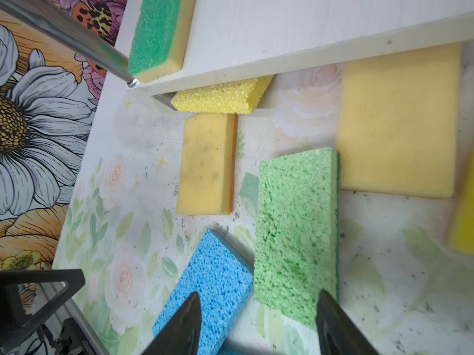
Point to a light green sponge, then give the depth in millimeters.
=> (296, 230), 150 mm
